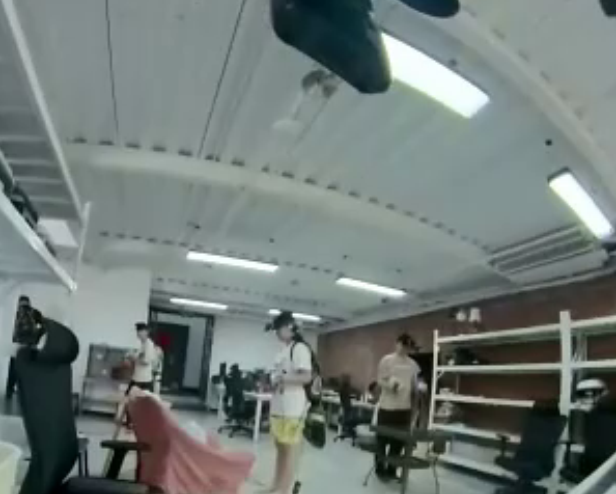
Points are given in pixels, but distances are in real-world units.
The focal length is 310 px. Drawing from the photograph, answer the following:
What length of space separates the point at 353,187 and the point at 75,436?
3133mm

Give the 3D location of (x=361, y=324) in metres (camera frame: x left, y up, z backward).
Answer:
(-1.010, -1.350, -5.835)

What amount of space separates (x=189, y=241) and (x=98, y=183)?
67.06 inches

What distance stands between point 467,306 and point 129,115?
17.018 ft

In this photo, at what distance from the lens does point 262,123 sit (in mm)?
2503

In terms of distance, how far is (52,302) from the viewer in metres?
3.943

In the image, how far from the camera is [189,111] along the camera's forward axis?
2285mm

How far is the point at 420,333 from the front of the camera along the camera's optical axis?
5.297m

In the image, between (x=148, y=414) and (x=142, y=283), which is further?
(x=142, y=283)

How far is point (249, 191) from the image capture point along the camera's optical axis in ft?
9.982

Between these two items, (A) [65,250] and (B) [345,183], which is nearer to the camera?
(B) [345,183]

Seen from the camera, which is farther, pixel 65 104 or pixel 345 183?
pixel 345 183

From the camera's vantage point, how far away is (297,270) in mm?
5038

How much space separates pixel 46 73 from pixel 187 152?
130.5 cm

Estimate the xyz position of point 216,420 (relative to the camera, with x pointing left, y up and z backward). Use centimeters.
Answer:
(134.5, -280.8, -445.4)

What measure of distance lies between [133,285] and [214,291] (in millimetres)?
1414

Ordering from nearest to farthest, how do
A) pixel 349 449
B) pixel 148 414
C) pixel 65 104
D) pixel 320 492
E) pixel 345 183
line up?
pixel 148 414 < pixel 65 104 < pixel 320 492 < pixel 345 183 < pixel 349 449

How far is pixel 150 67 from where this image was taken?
6.149 feet

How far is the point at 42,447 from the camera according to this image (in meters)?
0.591

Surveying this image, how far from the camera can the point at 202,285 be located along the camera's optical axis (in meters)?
5.214

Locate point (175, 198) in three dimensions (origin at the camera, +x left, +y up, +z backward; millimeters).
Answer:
(1389, 593, -3312)

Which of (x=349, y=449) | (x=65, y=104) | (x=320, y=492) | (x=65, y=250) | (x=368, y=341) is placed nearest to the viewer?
(x=65, y=104)

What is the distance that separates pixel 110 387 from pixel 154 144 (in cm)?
393.0
